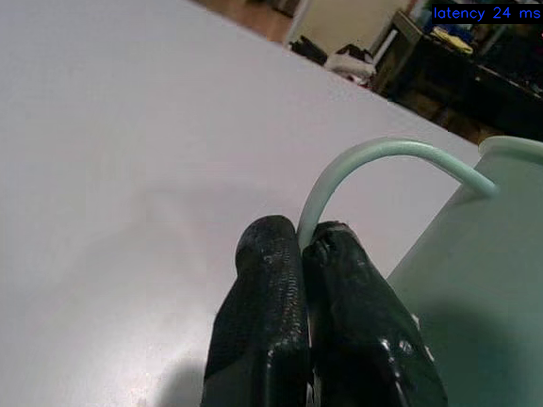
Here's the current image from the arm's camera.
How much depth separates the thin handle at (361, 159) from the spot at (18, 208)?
5.5 centimeters
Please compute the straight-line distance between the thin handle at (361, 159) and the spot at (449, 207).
3.9 centimeters
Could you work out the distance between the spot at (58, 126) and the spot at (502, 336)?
20.4 centimeters
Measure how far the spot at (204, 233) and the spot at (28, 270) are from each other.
7.2 centimeters
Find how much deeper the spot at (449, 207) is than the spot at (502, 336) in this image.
3.0 centimeters
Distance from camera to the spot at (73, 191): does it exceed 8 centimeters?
Yes
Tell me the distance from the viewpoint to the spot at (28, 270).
13.4 centimeters
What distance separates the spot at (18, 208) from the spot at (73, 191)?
2.2 centimeters
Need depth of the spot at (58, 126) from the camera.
19.3 centimeters
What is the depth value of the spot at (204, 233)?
18.0 centimeters
